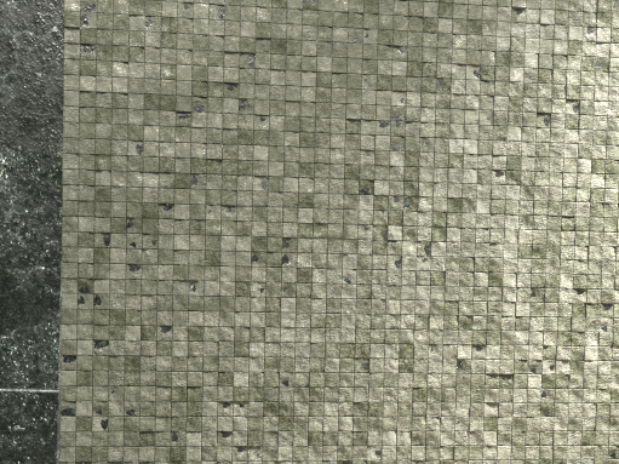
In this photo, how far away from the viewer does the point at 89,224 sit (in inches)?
57.0

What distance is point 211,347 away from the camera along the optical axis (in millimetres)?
1455

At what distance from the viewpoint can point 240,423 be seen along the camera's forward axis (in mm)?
1456

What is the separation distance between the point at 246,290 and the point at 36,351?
0.28 m

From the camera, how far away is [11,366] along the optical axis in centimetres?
145

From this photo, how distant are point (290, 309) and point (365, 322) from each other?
10 cm

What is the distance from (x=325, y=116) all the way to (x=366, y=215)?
0.47ft

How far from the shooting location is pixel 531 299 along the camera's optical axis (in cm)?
147

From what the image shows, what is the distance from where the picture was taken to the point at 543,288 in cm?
146

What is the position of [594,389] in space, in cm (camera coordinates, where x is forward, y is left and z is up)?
(147, -41, -22)

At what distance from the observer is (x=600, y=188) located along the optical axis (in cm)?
146

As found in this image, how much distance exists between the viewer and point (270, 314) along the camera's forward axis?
1.45 meters

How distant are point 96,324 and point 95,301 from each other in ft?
0.10

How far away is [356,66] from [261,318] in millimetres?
366

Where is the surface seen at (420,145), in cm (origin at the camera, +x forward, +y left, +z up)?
(146, -15, 12)

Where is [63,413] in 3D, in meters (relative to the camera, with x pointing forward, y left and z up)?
(1.45, 0.32, -0.24)

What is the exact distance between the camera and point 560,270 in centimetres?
146

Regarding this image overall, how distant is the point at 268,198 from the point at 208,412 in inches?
11.9
